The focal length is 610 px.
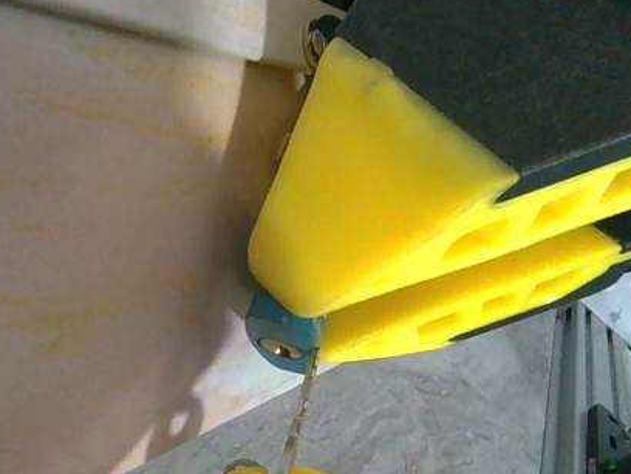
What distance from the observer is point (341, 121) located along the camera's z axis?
8.2 cm

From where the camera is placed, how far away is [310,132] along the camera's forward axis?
3.31 inches

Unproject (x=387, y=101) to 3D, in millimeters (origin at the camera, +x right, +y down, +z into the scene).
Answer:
(9, -17, 80)

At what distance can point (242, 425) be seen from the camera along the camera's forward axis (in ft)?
0.867

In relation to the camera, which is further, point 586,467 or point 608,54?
point 586,467

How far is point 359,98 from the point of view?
3.19 inches

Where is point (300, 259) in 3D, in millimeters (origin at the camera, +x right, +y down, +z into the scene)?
(-2, 3, 87)

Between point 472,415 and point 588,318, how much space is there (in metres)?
0.331

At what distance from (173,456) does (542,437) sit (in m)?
0.297

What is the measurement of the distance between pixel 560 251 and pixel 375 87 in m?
0.048

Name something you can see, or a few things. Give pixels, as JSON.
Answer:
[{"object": "key", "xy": [303, 403]}, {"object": "padlock", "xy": [279, 333]}]

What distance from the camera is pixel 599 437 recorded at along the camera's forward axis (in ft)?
1.470

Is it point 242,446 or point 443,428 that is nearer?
point 242,446

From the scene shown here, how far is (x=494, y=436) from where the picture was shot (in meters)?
0.393

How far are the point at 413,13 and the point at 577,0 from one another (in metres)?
0.019

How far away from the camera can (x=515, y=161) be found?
0.248 ft

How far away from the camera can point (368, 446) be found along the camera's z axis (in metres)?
0.309

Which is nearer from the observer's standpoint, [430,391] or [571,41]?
[571,41]
